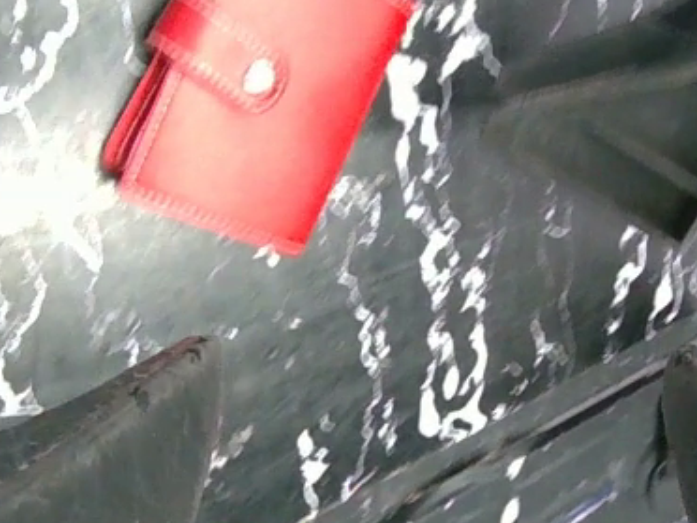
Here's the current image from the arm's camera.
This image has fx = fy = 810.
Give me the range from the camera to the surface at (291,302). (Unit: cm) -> 33 cm or so.
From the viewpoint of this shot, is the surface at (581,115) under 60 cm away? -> yes
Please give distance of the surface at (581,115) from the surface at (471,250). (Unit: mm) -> They're about 118 mm apart.
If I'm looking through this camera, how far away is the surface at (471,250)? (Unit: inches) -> Depth: 15 in.
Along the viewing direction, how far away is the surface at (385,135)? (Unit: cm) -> Roughly 33 cm.
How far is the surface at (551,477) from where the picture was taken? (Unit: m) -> Depth: 0.46 m.
